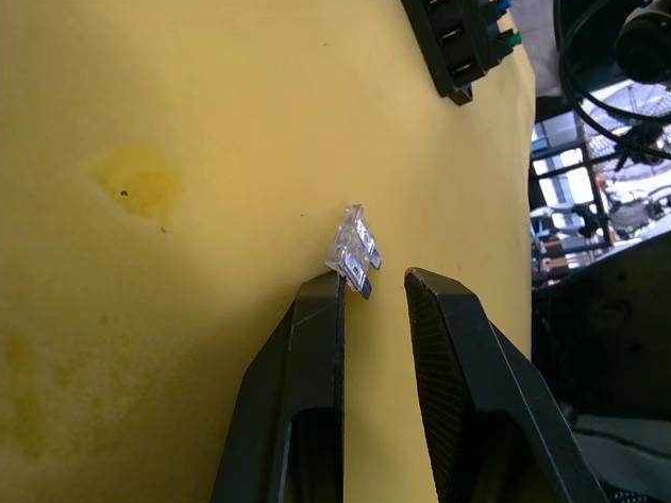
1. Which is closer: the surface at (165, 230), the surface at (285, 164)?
surface at (165, 230)
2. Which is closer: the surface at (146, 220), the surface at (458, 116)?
surface at (146, 220)
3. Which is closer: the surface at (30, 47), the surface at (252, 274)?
surface at (30, 47)
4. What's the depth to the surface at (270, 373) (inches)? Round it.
3
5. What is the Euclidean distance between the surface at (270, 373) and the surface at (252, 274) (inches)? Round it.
1
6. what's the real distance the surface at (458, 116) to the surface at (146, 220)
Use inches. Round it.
8
